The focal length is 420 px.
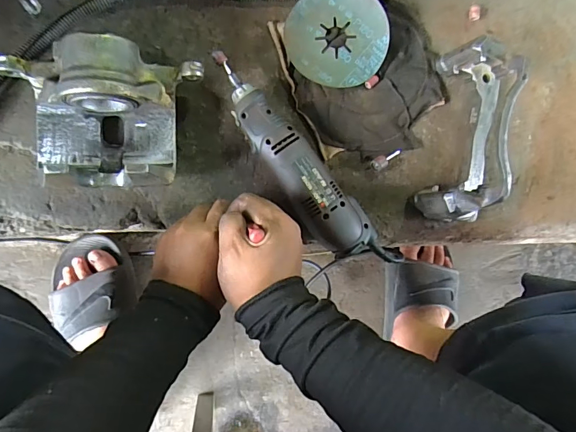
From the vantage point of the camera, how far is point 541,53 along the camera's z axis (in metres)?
0.50

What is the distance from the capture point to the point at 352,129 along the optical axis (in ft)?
1.48

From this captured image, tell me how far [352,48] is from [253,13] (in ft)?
0.37

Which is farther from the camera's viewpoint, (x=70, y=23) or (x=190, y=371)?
(x=190, y=371)

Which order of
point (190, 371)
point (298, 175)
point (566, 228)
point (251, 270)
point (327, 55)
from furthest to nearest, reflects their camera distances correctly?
point (190, 371) → point (566, 228) → point (327, 55) → point (298, 175) → point (251, 270)

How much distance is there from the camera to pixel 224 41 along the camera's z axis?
0.44 meters

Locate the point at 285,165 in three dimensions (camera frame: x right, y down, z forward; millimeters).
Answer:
(-2, -49, 404)

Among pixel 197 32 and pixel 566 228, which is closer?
pixel 197 32

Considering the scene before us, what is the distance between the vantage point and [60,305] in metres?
0.56

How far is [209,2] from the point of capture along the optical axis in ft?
1.45

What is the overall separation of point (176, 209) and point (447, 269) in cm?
45.1

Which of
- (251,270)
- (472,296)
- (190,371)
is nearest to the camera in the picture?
(251,270)

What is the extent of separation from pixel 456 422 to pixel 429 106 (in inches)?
13.59

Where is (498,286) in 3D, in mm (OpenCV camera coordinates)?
(368, 123, 741)

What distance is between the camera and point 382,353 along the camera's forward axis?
0.27 meters

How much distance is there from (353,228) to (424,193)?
96 millimetres

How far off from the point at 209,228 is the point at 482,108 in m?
0.34

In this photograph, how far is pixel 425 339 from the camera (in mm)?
587

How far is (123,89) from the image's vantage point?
352 millimetres

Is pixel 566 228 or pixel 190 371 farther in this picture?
pixel 190 371

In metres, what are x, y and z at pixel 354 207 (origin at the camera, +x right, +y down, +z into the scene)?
(0.066, -0.009, 0.421)

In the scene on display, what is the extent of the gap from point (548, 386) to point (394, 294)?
0.38 meters

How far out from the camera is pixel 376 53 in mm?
449
